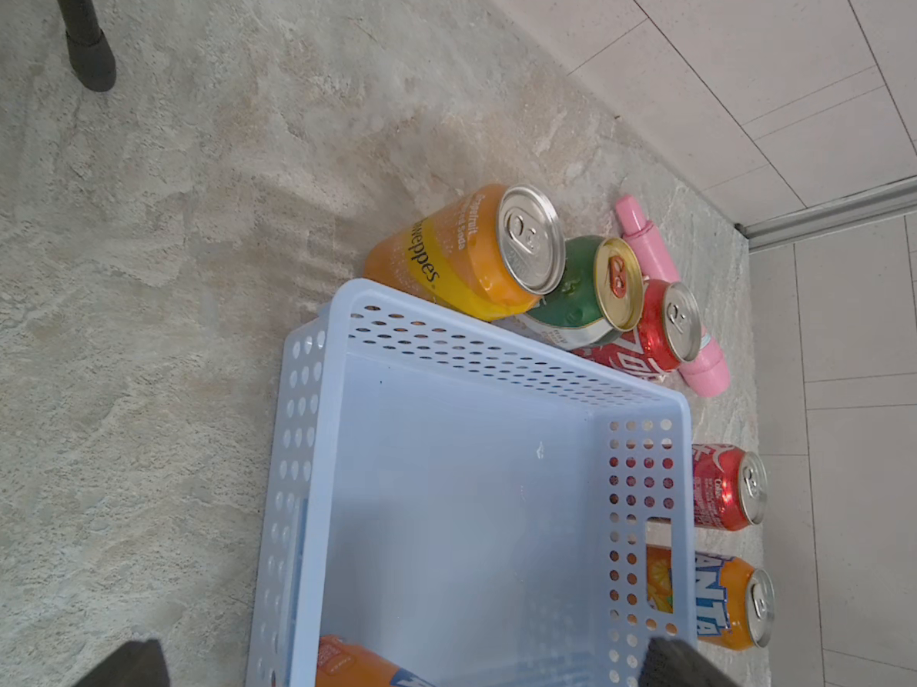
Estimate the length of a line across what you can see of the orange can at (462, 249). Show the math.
True span ≈ 6.0 cm
Edges: (442, 209), (498, 317)
Apparent span = √((498 − 442)² + (317 − 209)²) = 122 px
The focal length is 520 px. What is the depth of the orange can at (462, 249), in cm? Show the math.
Depth = focal length × true span ÷ apparent span = 520 × 6.0 ÷ 122 = 25.6 cm
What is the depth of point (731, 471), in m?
0.39
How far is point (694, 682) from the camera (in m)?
0.08
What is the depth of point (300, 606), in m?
0.20
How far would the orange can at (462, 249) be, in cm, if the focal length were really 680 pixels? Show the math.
Depth = focal length × true span ÷ apparent span = 680 × 6.0 ÷ 122 = 33.4 cm
